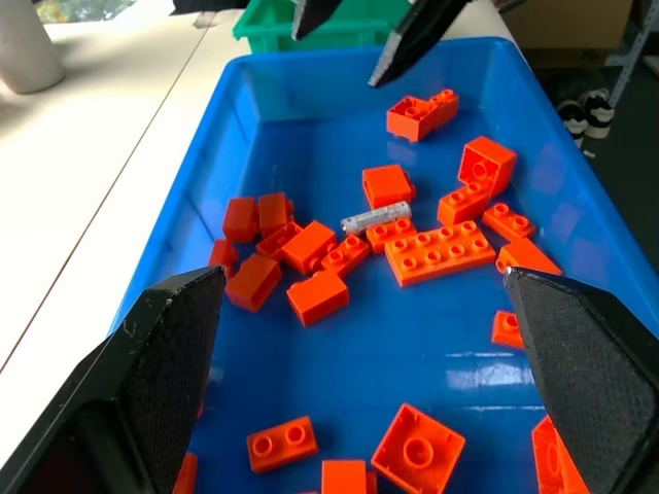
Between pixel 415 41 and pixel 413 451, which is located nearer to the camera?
pixel 413 451

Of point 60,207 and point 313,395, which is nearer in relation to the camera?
point 313,395

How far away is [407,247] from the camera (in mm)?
242

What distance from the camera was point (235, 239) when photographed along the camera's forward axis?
26.5 centimetres

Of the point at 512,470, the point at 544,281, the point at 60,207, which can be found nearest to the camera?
the point at 544,281

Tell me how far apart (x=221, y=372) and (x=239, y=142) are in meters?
0.185

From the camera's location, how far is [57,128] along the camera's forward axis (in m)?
0.406

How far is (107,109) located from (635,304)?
47.5cm

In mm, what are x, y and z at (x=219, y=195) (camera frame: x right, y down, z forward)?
(-73, -37, 270)

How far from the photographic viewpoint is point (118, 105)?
0.425 meters

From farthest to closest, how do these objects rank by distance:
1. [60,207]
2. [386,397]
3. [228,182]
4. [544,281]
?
1. [60,207]
2. [228,182]
3. [386,397]
4. [544,281]

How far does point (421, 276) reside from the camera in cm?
23.1

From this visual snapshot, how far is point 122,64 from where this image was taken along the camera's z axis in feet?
1.624

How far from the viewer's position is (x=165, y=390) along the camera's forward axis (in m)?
0.066

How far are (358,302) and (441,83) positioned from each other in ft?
0.711

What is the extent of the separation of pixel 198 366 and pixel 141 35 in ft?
2.023

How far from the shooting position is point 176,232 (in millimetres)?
215

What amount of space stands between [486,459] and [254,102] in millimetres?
315

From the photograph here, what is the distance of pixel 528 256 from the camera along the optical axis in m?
0.223

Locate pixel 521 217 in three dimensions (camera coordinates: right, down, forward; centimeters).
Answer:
(11.7, -2.0, 24.6)

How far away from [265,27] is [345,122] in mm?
105

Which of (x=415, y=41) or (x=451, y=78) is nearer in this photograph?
(x=415, y=41)

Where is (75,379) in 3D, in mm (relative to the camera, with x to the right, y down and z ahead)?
(-37, 19, 59)
